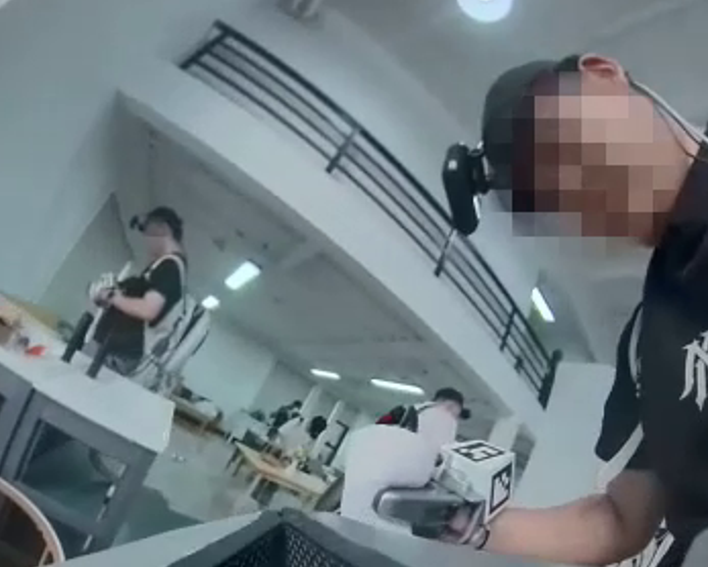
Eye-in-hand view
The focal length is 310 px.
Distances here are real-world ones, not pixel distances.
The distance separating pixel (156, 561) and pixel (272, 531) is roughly 4.0 centimeters.
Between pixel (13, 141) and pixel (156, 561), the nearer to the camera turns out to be pixel (156, 561).
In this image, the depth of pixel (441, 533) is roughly 27.4 centimeters.
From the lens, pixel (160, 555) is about 5.3 centimeters away.
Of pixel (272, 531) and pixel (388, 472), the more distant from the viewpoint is pixel (388, 472).
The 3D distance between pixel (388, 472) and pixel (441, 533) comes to 11.4 centimeters.
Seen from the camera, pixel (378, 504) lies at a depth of 23.4 centimeters.
